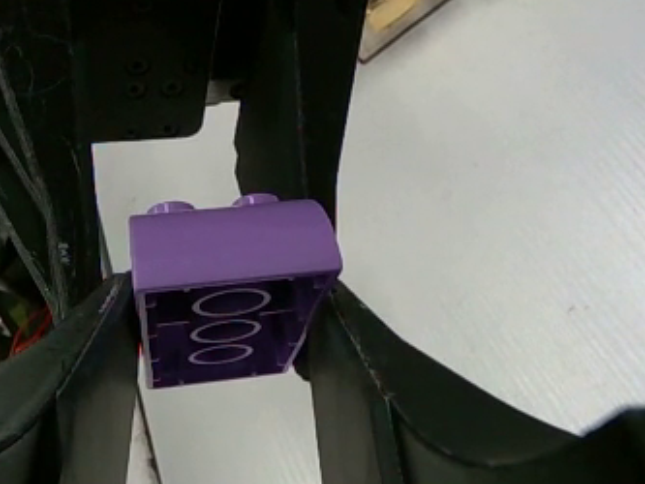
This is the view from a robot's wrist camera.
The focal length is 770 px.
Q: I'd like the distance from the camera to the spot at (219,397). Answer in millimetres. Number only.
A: 482
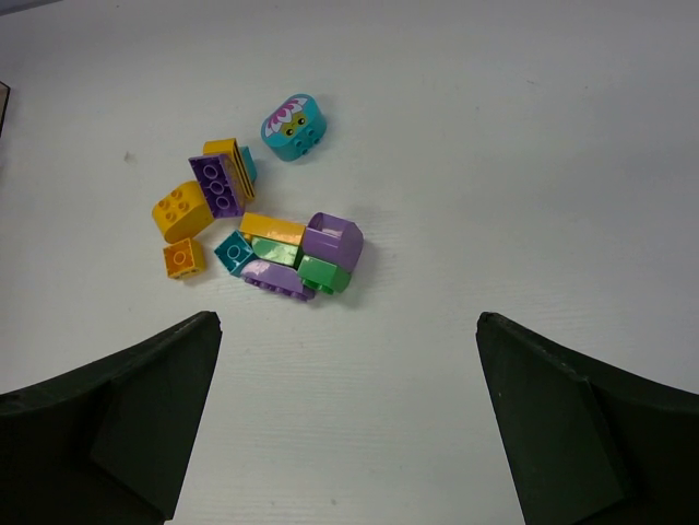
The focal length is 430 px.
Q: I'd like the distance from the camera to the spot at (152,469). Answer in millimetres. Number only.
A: 102
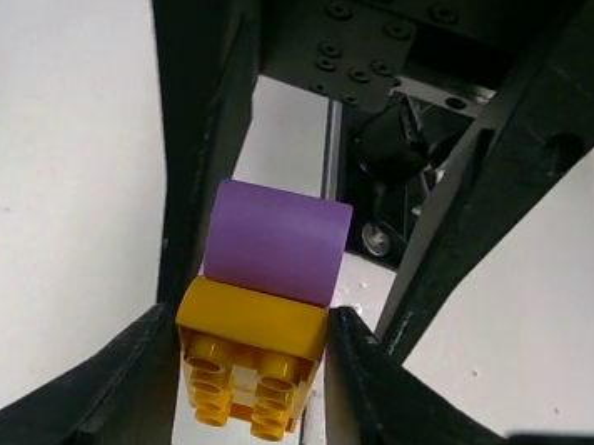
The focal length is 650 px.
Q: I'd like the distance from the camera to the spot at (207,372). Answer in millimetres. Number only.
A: 144
